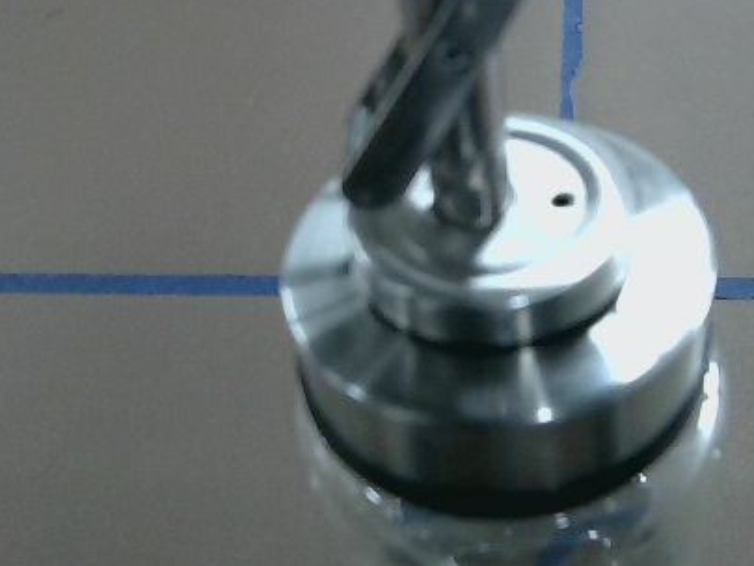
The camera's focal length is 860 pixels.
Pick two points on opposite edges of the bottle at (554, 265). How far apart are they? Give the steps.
Actual span ≈ 5.1 cm
Opposite edges: (283, 265), (713, 265)
Span in pixels = 713 − 283 = 430 px
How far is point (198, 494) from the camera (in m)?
0.27
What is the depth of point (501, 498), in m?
0.10
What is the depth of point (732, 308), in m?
0.30
